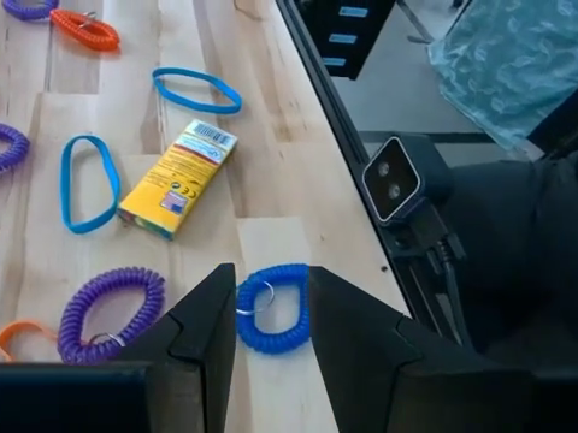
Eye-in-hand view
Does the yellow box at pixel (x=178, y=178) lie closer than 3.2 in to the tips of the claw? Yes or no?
no
